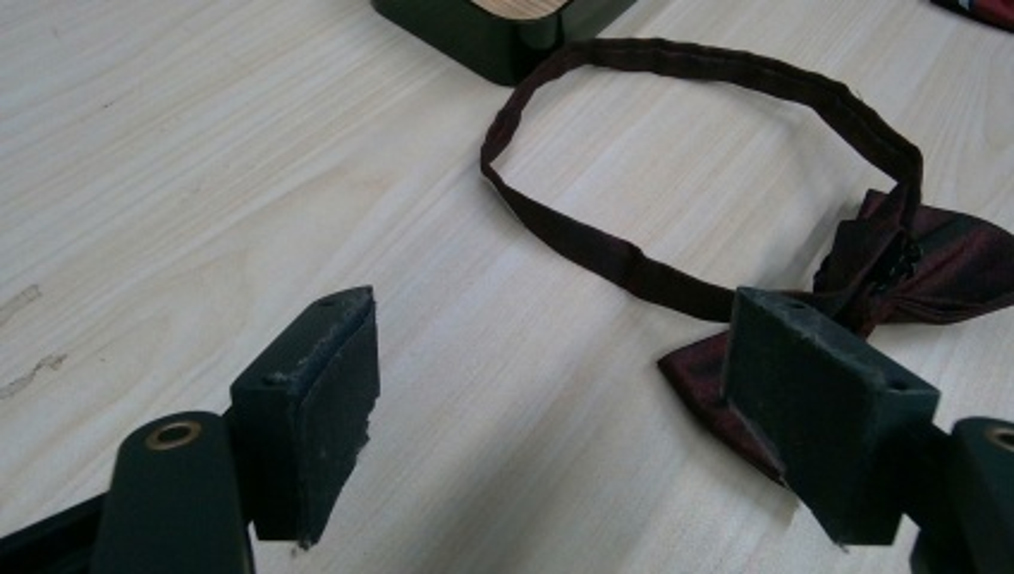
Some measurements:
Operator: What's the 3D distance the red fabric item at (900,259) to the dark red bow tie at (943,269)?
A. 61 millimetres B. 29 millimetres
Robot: B.
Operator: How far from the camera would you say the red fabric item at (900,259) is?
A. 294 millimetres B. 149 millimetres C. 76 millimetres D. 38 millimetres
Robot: B.
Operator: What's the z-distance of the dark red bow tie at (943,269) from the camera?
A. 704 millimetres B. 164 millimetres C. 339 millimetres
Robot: B.
